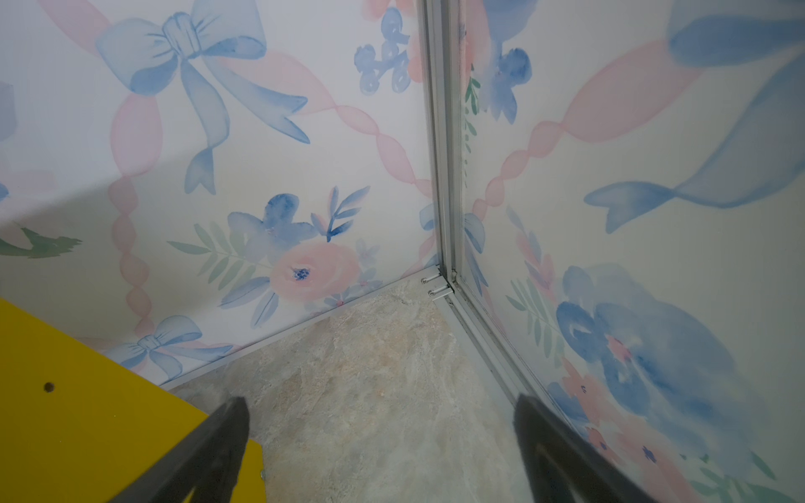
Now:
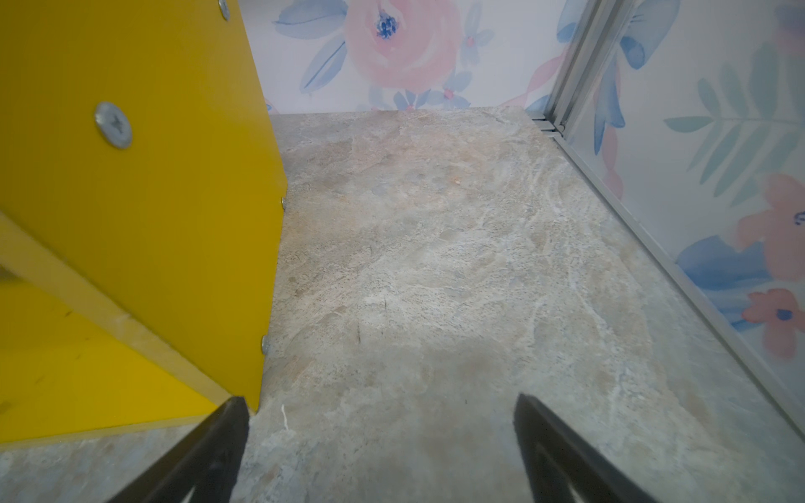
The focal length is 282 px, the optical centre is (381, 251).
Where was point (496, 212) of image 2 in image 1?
[411, 420]
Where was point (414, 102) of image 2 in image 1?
[340, 297]
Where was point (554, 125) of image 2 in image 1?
[446, 280]
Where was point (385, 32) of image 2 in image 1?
[301, 276]
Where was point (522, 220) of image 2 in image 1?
[430, 422]
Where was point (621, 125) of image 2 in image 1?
[487, 284]
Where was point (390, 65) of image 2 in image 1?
[313, 289]
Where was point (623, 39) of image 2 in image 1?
[465, 229]
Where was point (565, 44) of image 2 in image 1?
[432, 229]
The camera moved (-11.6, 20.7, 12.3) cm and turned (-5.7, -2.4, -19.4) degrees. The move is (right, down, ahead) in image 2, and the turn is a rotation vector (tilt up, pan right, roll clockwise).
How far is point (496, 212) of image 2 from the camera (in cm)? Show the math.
Same point in image 1: (411, 420)
Lens distortion: small, but non-square pixels can throw off triangulation
Depth by eye ~ 26.1 cm
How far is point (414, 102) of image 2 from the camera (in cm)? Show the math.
Same point in image 1: (340, 297)
Lens distortion: small, but non-square pixels can throw off triangulation
Depth by eye ~ 41.0 cm
